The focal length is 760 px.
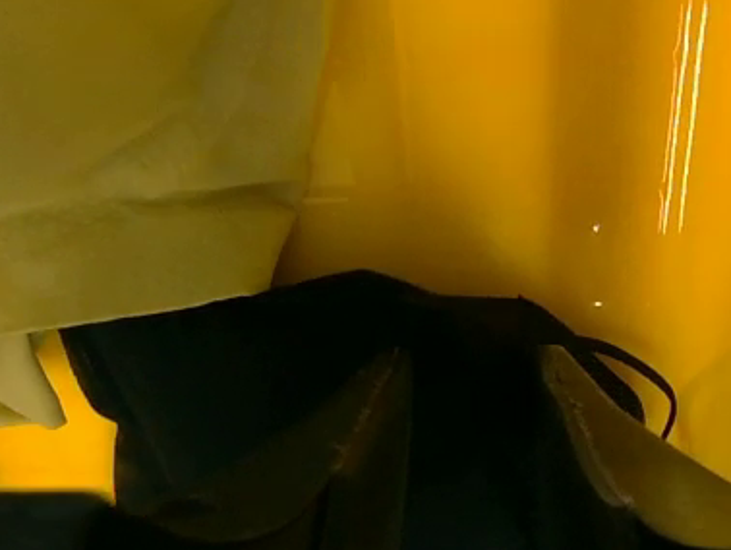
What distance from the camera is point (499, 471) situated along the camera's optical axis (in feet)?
0.55

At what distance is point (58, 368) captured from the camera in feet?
0.64

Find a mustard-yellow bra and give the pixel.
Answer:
(70, 55)

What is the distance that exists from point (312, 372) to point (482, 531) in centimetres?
5.5

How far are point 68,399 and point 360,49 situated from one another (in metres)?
0.12

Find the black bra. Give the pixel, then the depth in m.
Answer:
(225, 384), 0.165 m

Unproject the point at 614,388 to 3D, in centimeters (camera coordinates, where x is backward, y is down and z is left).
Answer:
(-16.8, 2.6, -5.7)

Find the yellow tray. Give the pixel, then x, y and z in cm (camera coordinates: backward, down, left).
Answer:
[610,91], at (-13.7, -3.4, -4.6)

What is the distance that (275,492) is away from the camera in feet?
0.26

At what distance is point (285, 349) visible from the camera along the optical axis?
0.16 meters

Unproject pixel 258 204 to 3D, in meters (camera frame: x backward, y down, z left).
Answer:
(-0.155, -0.014, 0.021)

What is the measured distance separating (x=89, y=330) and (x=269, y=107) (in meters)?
0.06

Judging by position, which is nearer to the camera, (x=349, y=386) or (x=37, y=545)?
(x=37, y=545)

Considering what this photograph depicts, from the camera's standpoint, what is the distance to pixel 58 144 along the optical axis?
14.0cm

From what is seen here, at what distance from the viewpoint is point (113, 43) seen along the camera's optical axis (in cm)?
13.3

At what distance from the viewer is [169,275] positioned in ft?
0.51

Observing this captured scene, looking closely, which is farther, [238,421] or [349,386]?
[238,421]

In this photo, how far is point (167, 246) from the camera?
6.04 inches

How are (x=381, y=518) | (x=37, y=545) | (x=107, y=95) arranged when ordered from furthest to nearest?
(x=107, y=95)
(x=381, y=518)
(x=37, y=545)

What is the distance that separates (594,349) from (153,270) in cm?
9.6
